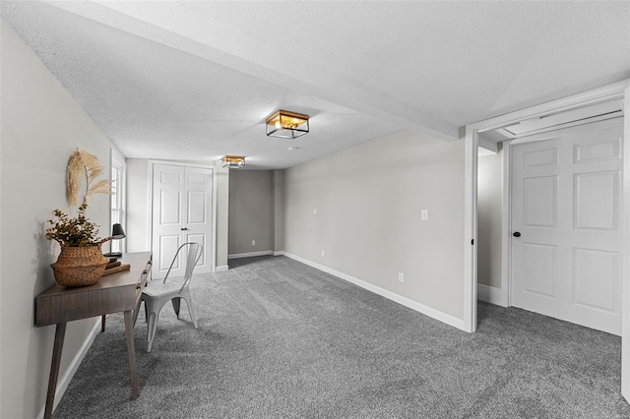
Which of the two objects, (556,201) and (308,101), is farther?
(556,201)

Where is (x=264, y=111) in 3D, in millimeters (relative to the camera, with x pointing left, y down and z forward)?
(470, -907, 2598)

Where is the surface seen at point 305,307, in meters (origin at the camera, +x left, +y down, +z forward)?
(0.11, 1.19, 3.41)

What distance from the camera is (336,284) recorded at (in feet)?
14.3

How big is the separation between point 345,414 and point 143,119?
120 inches

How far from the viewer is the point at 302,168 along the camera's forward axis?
236 inches

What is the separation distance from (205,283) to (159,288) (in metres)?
1.74

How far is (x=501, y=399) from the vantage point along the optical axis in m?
1.80

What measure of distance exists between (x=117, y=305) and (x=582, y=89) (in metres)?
3.50

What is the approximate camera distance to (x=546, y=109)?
226 cm

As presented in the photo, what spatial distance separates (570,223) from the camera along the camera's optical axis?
3000mm

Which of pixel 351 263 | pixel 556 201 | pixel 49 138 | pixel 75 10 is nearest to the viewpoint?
pixel 75 10

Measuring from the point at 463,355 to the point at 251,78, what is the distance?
2720 mm

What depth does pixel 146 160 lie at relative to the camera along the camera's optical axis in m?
4.77

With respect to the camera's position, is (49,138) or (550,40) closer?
(550,40)

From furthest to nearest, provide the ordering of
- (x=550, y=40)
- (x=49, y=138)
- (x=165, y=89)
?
1. (x=165, y=89)
2. (x=49, y=138)
3. (x=550, y=40)

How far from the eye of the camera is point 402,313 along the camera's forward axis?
10.6 feet

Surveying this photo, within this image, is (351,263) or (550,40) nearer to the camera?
(550,40)

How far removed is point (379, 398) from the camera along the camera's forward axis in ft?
5.92

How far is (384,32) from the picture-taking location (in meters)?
1.41

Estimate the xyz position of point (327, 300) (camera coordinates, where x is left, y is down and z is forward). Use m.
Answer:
(-0.16, 1.19, 3.65)

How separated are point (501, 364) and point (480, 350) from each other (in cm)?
21

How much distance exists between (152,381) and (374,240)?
2958 millimetres
